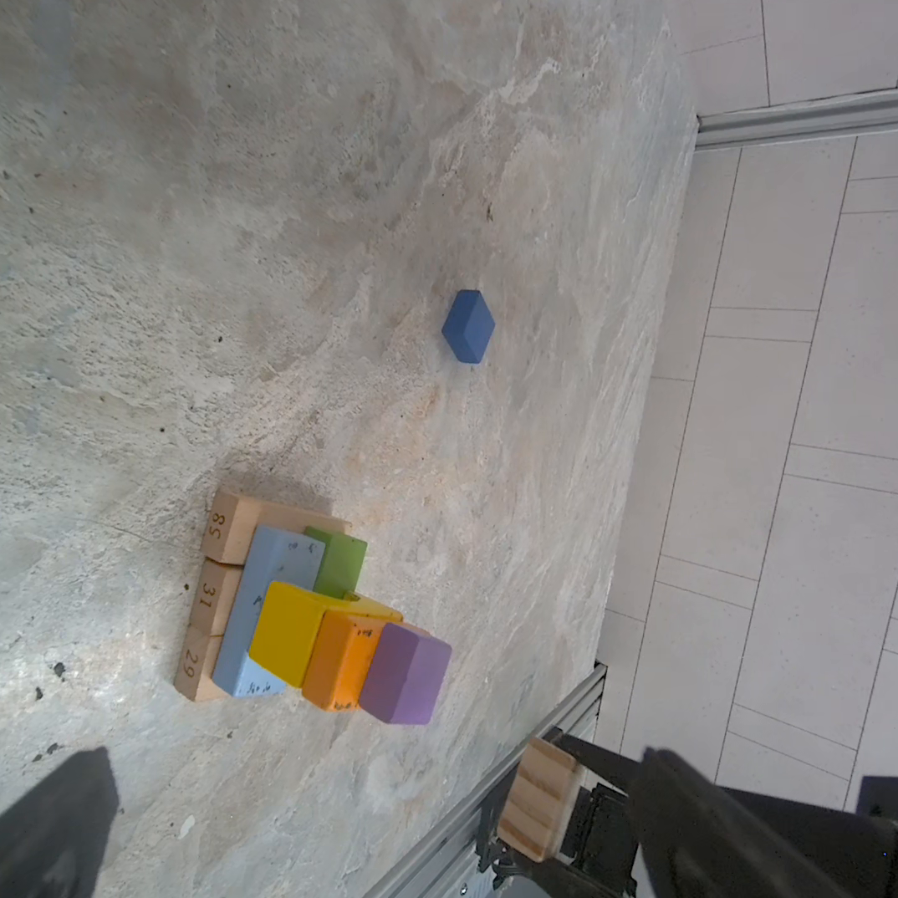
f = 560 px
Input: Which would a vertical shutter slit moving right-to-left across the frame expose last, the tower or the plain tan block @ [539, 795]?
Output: The tower.
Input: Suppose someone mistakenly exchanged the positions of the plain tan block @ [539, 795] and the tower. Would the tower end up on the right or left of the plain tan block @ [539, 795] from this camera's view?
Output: Right.
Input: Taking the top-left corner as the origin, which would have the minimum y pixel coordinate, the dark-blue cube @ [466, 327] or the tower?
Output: The dark-blue cube.
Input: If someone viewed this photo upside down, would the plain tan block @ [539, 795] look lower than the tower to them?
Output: No.
